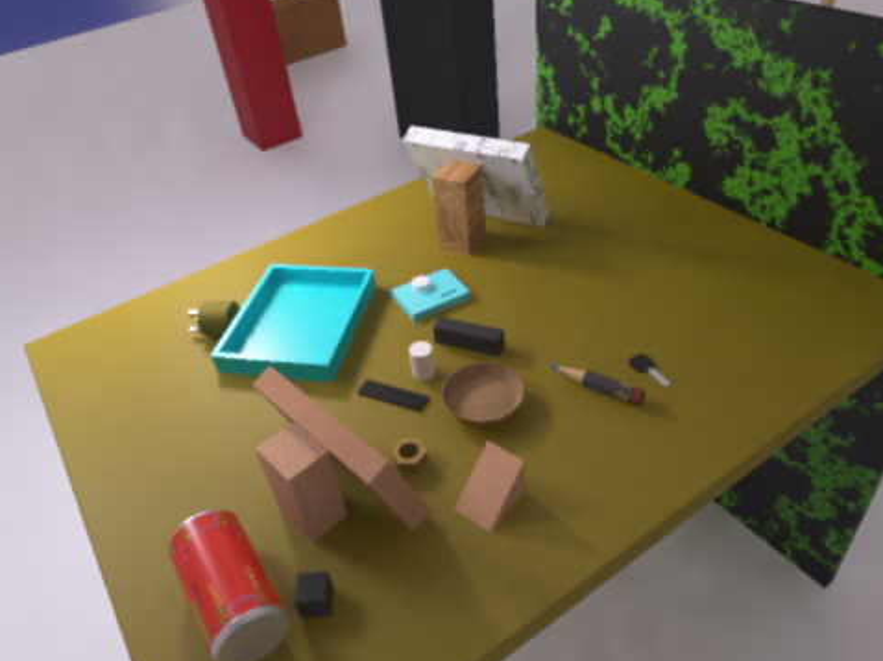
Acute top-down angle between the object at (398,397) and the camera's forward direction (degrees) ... 60
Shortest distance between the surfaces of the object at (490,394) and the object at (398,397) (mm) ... 21
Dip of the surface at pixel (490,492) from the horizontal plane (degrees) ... 38
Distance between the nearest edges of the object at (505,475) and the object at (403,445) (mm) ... 56
